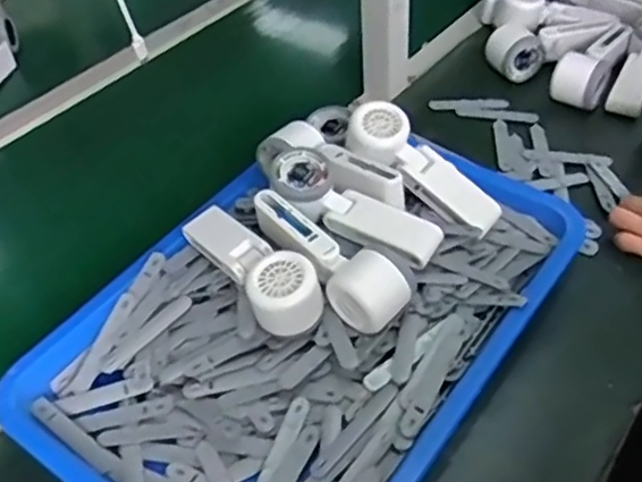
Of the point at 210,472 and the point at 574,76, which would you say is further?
the point at 574,76

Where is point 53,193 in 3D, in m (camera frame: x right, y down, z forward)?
(-0.375, -0.067, 0.994)

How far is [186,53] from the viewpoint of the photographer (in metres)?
0.990

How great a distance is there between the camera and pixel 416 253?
0.614 m

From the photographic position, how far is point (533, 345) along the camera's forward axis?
0.612m

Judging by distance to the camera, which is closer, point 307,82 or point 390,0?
point 390,0

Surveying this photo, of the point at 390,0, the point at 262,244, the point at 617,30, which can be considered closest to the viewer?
the point at 262,244

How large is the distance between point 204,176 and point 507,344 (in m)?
0.586

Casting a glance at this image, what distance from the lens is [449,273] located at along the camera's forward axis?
62.4cm

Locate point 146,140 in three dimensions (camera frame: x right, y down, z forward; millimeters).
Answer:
(-249, -144, 1012)

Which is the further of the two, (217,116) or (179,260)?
(217,116)

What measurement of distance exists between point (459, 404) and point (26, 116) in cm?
63.0

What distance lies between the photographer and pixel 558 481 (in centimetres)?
52.7

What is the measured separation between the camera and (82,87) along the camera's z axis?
2.882ft

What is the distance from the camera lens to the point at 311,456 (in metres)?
0.536

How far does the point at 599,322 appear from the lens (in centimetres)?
62.4

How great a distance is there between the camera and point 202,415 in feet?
1.846

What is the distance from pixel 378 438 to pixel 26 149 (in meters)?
0.693

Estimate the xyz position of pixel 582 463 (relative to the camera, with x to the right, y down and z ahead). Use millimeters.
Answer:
(203, 172, 538)

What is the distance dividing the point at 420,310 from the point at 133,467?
0.868 ft

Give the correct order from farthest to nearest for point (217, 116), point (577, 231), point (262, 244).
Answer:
point (217, 116), point (577, 231), point (262, 244)

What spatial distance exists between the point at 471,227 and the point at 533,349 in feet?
0.409

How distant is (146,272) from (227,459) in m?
0.195
